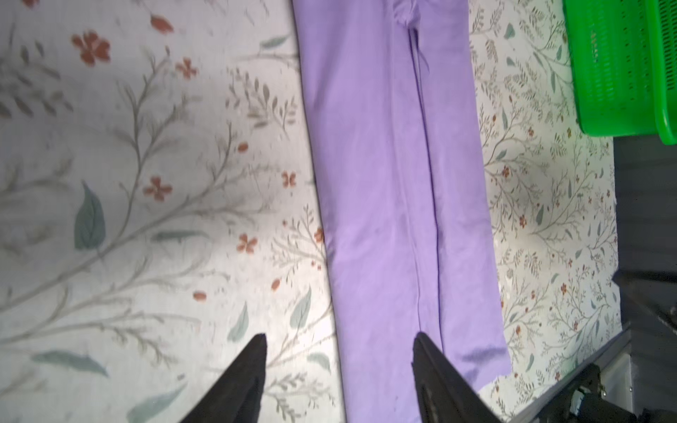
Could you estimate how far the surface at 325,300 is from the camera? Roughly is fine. Estimated at 8 inches.
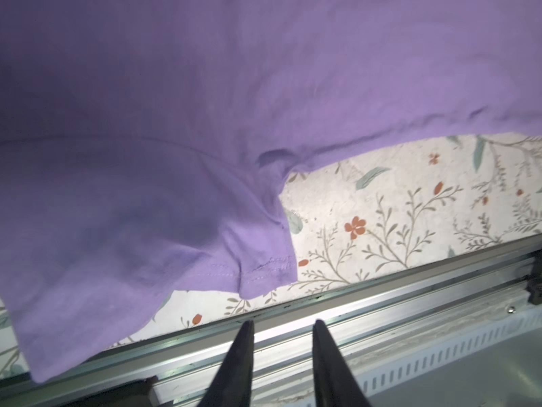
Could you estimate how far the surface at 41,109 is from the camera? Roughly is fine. Estimated at 5 inches.
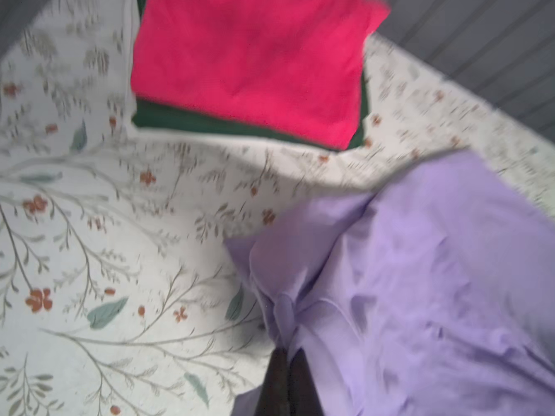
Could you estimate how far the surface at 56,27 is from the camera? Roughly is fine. Estimated at 11 inches.
